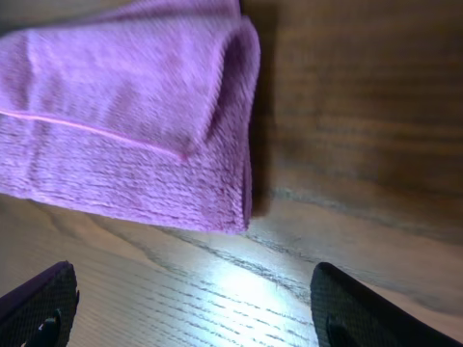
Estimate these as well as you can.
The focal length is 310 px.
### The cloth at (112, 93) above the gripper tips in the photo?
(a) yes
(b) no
a

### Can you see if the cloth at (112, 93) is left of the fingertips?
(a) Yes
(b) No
a

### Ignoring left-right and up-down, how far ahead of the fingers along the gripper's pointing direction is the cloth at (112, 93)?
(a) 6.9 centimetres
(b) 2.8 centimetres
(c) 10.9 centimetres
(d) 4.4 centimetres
c

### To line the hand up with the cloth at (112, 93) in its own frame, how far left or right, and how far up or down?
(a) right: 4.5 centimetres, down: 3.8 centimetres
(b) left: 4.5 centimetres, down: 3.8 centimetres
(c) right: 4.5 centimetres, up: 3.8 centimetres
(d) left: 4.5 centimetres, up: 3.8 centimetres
d

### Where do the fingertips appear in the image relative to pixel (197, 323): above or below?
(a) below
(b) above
b

